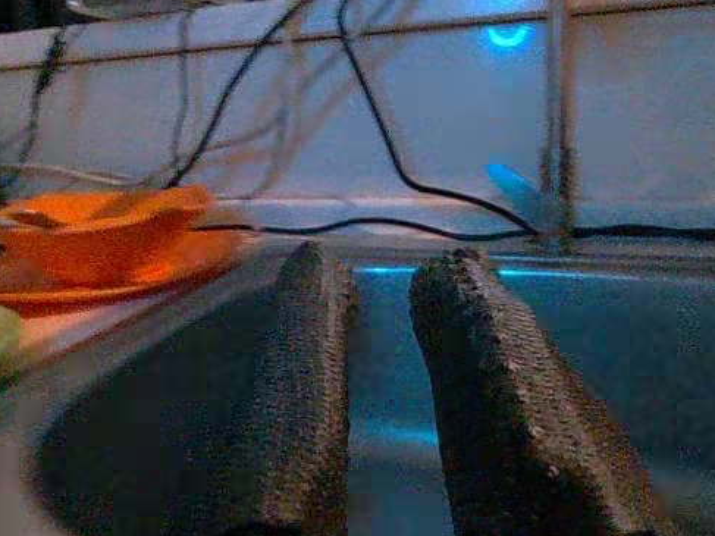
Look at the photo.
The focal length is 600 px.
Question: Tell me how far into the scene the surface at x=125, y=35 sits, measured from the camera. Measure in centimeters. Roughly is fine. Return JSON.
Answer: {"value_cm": 60}

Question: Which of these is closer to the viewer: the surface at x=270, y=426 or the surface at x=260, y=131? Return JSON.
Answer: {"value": "surface at x=270, y=426"}

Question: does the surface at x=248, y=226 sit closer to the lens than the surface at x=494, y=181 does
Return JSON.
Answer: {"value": false}

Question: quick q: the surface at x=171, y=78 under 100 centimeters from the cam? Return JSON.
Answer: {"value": true}

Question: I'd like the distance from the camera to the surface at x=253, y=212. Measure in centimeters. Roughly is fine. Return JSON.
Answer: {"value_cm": 61}

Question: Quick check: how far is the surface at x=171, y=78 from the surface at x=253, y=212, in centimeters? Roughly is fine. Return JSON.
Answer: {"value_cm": 17}

